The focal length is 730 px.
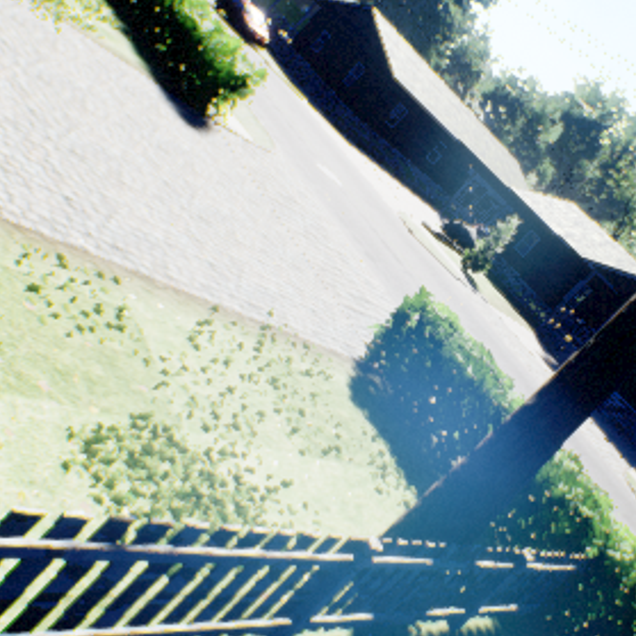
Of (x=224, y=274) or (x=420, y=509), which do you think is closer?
(x=420, y=509)

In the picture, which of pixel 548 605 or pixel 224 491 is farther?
pixel 548 605

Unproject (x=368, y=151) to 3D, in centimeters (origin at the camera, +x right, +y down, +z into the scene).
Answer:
(329, -1012, 4432)

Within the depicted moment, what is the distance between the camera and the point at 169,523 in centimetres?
481

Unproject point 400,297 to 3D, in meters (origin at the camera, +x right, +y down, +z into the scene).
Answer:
(2.40, -0.58, 20.32)

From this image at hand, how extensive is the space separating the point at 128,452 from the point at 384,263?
1578cm

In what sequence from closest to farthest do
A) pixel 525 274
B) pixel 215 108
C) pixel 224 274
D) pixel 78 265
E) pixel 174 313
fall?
pixel 78 265
pixel 174 313
pixel 224 274
pixel 215 108
pixel 525 274

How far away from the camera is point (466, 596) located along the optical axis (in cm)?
842

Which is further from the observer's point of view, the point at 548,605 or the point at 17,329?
the point at 548,605

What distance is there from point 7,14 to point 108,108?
2.54 m

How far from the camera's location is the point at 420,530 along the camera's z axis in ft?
26.0

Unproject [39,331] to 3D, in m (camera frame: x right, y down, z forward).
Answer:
(-2.62, 0.12, 7.98)

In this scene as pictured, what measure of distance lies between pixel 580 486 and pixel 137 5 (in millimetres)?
20534

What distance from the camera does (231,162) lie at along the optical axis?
18729mm

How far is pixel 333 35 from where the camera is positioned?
4932cm

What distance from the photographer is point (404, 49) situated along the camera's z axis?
48292mm

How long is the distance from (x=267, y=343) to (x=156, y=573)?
6.62 meters

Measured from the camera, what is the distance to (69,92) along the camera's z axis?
1433 centimetres

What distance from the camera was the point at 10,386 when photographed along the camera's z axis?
7.07 metres

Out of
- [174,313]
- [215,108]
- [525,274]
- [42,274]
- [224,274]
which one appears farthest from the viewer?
[525,274]

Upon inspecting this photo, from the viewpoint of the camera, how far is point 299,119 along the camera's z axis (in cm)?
3394

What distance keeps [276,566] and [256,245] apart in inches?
387

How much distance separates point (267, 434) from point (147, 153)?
7406mm
